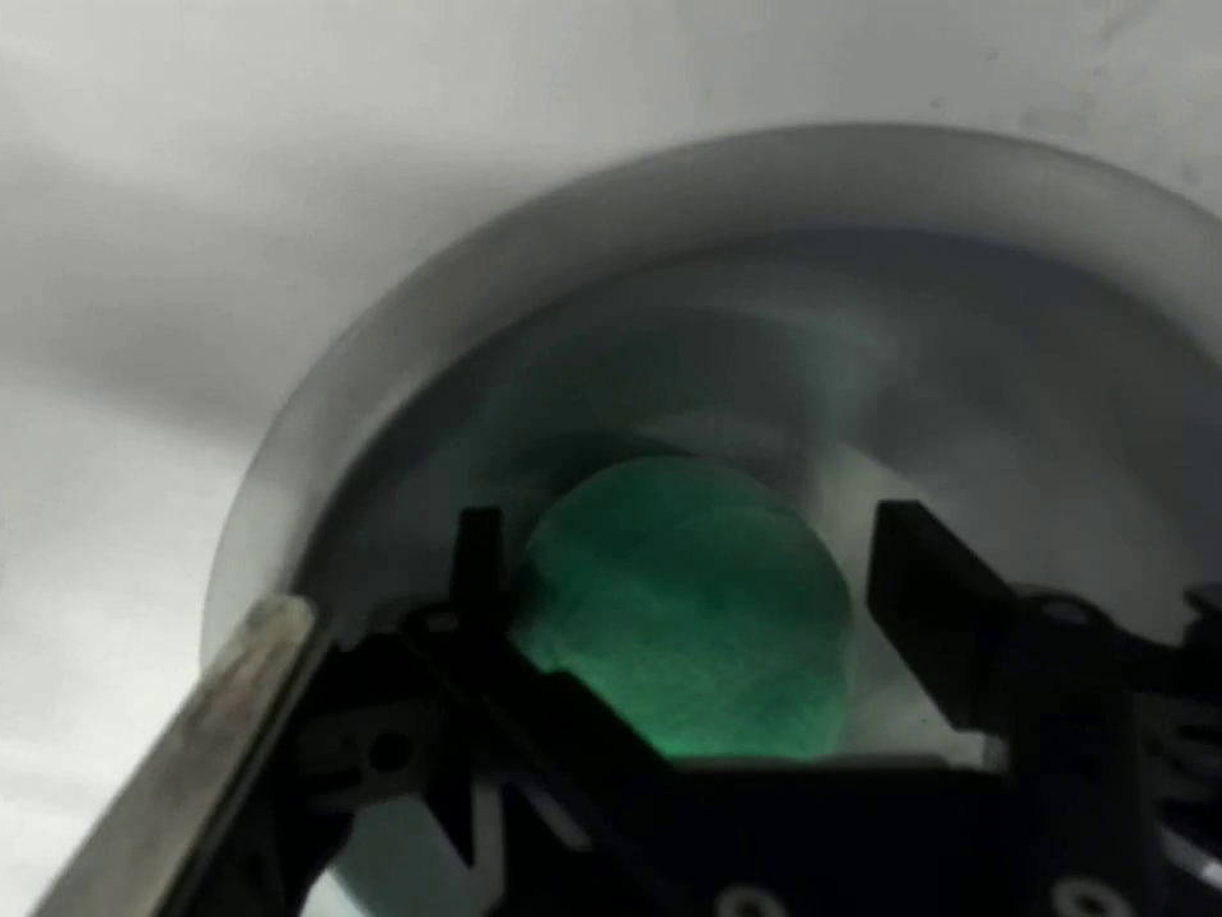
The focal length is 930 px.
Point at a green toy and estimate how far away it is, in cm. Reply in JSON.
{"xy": [690, 604], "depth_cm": 13.1}
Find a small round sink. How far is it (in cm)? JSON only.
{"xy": [862, 178], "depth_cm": 12.2}
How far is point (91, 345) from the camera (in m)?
0.130
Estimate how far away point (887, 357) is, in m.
0.139
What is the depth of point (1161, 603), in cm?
14.6
